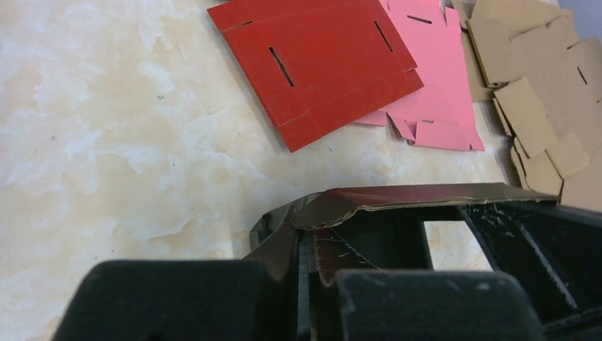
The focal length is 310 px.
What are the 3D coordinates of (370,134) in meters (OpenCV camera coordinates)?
(0.057, -0.032, 0.274)

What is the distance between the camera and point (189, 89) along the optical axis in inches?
8.43

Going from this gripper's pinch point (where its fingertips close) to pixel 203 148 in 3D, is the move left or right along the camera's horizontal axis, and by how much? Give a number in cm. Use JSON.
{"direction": "left", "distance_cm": 6.9}

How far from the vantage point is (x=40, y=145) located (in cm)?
16.9

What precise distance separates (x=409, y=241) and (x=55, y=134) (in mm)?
235

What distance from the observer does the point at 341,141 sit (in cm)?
25.8

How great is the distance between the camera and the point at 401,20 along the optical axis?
0.326 m

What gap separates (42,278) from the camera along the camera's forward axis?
15.6cm

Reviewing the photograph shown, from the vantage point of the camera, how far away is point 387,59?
0.286m

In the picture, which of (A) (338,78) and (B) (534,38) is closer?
(A) (338,78)

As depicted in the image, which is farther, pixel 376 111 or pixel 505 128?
pixel 505 128

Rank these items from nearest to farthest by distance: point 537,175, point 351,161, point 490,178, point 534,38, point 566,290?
point 566,290, point 351,161, point 490,178, point 537,175, point 534,38

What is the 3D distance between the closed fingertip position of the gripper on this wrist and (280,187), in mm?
78

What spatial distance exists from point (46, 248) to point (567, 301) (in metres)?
0.261

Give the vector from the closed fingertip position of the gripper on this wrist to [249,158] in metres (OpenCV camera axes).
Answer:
(-0.040, -0.028, 0.071)

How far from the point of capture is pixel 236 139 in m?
0.219

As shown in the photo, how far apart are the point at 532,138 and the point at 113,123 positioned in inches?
16.45

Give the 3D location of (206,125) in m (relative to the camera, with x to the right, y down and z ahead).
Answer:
(-0.069, -0.031, 0.213)

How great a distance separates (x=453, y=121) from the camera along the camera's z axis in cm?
32.4

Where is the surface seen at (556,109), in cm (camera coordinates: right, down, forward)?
(33.4, -8.2, 40.4)

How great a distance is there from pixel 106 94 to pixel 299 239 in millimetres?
166

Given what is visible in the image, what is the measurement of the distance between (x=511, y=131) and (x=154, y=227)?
38.2 centimetres

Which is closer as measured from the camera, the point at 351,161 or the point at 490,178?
the point at 351,161

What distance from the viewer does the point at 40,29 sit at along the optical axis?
0.184m

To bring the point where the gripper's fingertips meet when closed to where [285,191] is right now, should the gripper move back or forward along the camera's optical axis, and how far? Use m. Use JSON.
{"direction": "forward", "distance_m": 0.076}

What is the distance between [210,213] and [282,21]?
15.8 centimetres

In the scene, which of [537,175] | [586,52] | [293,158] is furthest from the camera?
[586,52]
